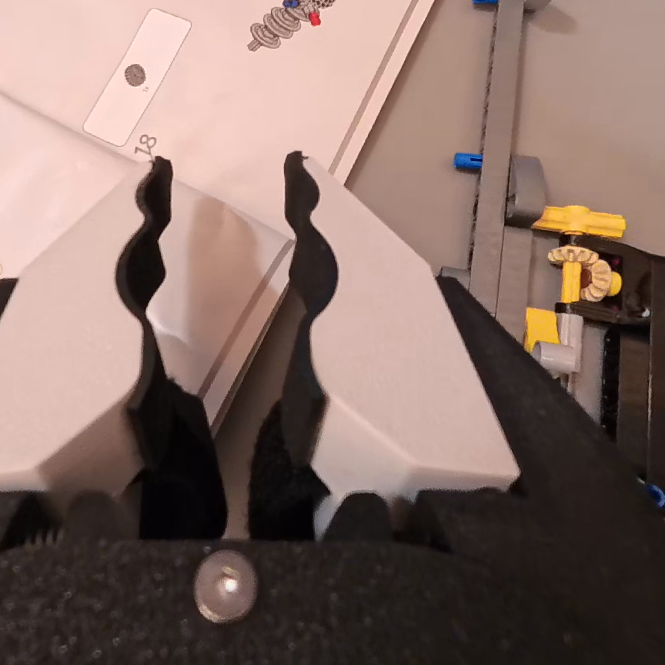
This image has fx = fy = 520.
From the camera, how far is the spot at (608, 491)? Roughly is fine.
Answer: about 7 cm
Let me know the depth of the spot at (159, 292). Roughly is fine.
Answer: about 15 cm
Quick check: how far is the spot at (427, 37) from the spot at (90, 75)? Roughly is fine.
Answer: about 12 cm
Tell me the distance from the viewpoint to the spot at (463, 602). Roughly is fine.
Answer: about 6 cm
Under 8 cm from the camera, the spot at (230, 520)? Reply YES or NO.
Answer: NO
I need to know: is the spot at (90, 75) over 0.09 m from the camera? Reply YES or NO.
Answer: YES
